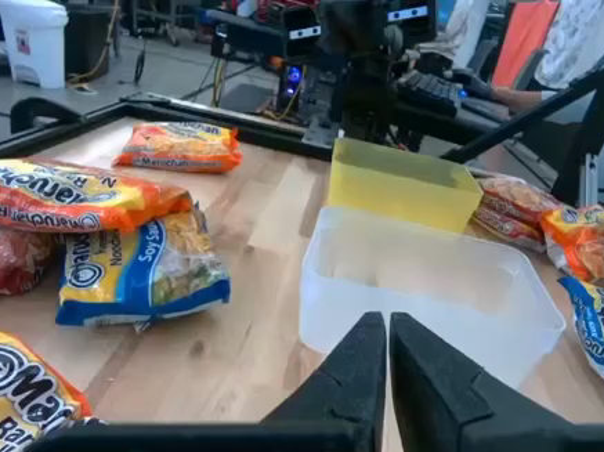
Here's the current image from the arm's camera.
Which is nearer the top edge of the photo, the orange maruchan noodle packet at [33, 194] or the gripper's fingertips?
The orange maruchan noodle packet at [33, 194]
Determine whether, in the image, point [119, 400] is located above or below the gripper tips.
Below
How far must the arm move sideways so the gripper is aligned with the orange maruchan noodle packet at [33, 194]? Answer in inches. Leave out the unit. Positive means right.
-9
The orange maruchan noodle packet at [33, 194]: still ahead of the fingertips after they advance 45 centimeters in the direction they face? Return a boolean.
False
